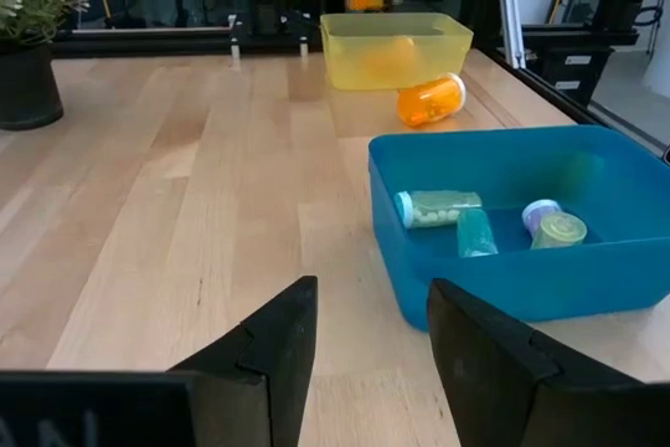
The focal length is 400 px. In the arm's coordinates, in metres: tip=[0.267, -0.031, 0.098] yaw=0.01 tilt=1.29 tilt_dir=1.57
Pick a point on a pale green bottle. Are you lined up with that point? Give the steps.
Pale green bottle: pixel (439, 207)
Where the gripper would land, going straight down: below the image
Error right in the image ≈ 0.066 m
Error up in the image ≈ 0.166 m
Image right, in the arm's axes = (cos(yaw), sin(yaw)) = (cos(0.01), sin(0.01)) = (1.000, 0.010)
Image up, in the arm's axes = (-sin(yaw), cos(yaw)) = (-0.010, 1.000)
Move = error right · image right + error up · image up = 0.066 · (1.000, 0.010) + 0.166 · (-0.010, 1.000) = (0.064, 0.167) m
New position = tip + move = (0.267, -0.031) + (0.064, 0.167) = (0.331, 0.136) m
Length of the move = √(0.064² + 0.167²) = 0.179 m
Lined up (within 0.02 m)? 0.179 ≥ 0.02, so no
